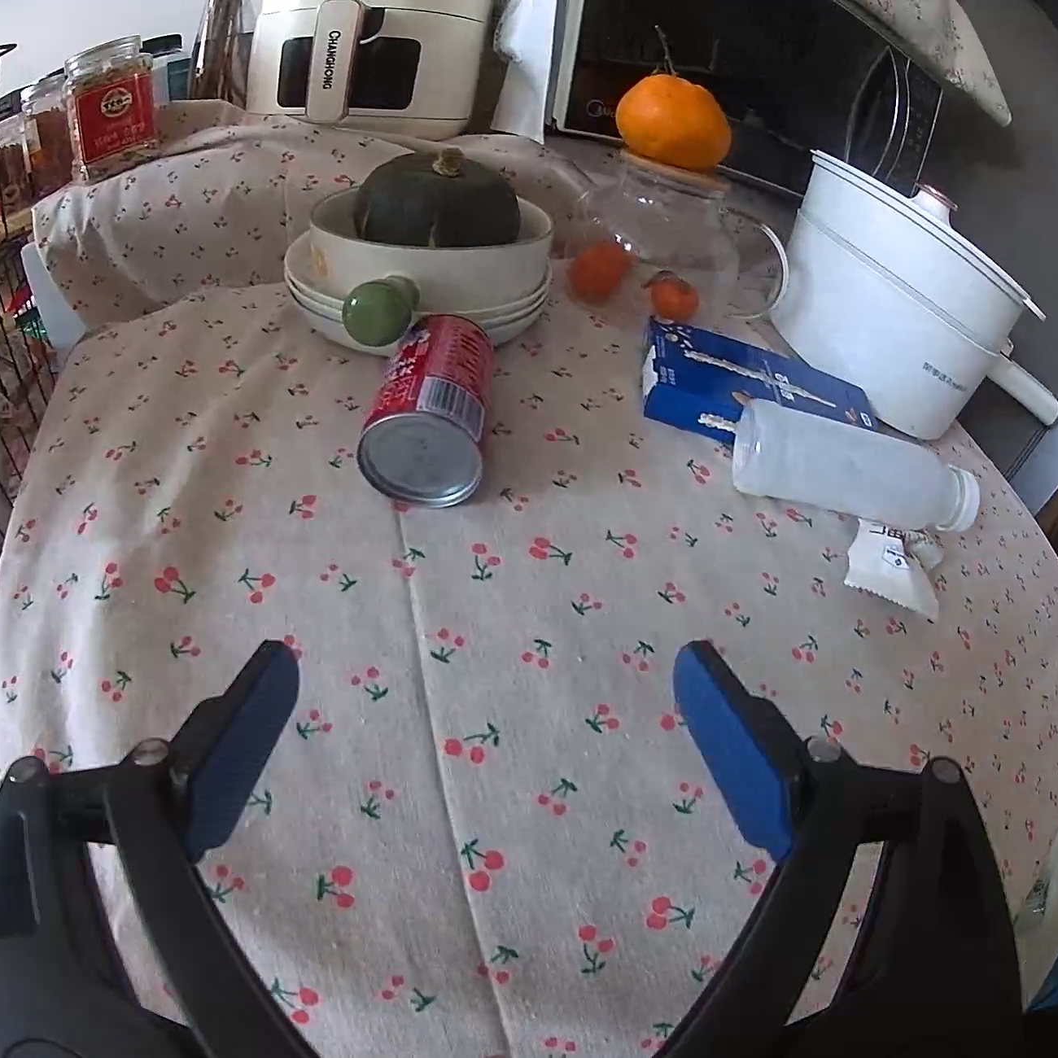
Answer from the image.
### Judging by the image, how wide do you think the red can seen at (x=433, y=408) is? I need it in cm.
4.5 cm

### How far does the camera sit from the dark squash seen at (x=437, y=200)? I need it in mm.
231 mm

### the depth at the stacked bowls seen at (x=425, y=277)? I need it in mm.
230 mm

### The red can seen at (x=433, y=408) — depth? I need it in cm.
18.1 cm

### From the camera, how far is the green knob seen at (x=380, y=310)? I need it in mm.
201 mm

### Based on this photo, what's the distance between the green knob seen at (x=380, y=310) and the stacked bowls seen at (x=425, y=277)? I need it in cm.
4.5 cm

